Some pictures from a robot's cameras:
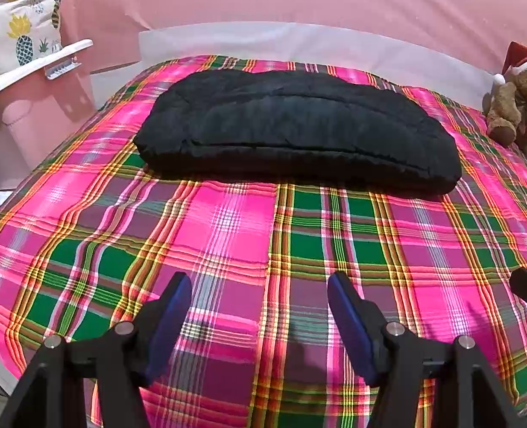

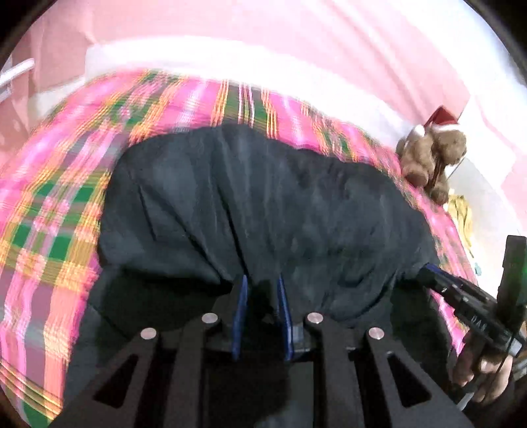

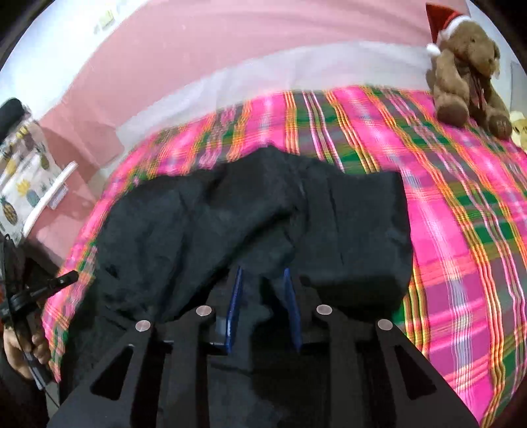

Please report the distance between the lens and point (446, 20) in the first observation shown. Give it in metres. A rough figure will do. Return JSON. {"answer_m": 0.56}
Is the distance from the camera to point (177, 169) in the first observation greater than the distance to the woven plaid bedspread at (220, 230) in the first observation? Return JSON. {"answer": true}
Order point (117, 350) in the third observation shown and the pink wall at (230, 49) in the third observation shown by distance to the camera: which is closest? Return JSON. {"answer": "point (117, 350) in the third observation shown"}
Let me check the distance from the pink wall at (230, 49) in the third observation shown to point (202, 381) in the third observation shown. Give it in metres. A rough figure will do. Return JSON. {"answer_m": 0.78}
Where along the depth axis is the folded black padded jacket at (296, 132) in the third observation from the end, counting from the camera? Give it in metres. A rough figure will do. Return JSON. {"answer_m": 0.31}
